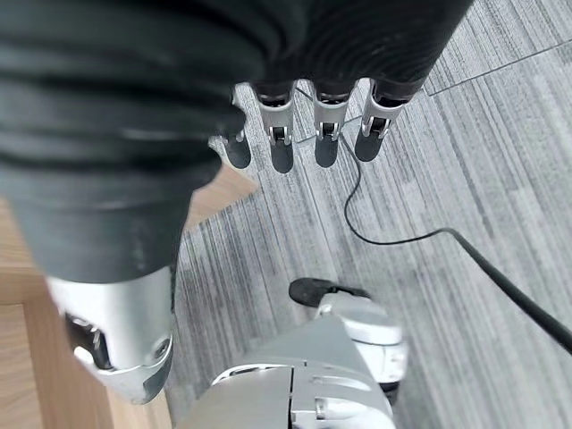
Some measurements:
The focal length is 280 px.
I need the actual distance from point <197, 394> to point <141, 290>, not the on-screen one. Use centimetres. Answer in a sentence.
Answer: It comes to 76.3 cm.
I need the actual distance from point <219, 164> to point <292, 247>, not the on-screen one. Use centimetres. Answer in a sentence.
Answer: It comes to 61.2 cm.
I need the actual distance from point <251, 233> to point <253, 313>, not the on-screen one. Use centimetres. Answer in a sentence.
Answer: It comes to 19.5 cm.
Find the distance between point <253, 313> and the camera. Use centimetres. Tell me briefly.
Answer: About 68.5 cm from the camera.
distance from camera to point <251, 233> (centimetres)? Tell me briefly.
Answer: 70.8 cm.
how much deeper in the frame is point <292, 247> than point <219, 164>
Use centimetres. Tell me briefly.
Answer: By about 60.6 cm.
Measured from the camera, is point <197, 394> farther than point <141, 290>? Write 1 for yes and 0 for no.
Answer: 1
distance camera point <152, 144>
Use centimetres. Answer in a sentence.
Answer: That's 5.1 cm.
